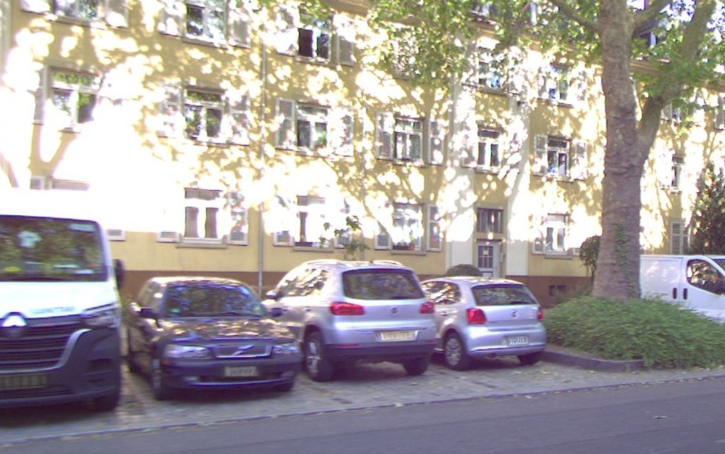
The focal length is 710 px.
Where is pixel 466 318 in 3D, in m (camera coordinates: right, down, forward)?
(1.66, 1.40, 11.18)

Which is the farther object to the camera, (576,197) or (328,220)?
(576,197)

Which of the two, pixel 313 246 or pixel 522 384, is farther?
pixel 313 246

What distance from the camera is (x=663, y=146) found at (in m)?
30.2

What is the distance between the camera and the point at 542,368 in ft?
35.5

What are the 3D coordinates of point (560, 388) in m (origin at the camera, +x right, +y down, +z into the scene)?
(2.69, 2.11, 9.38)

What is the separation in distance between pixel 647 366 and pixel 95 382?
8.09 meters

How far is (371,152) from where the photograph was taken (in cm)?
2441

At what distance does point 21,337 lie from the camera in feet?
23.6

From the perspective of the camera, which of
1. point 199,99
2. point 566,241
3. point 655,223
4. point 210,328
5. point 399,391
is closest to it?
point 210,328

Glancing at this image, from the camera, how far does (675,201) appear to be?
1201 inches

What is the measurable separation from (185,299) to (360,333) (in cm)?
319

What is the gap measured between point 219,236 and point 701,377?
15317 mm

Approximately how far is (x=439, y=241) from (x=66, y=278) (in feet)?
60.5

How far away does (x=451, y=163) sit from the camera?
25.6 meters

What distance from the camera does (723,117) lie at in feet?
106

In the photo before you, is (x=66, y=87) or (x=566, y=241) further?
(x=566, y=241)

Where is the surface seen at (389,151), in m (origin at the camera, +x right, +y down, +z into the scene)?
(0.98, -2.48, 24.69)

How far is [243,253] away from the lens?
22522mm

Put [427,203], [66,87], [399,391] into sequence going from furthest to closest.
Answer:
[427,203] → [66,87] → [399,391]

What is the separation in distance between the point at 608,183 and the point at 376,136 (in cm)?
1198

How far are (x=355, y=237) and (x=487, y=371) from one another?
45.2ft

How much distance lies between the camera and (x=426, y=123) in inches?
993
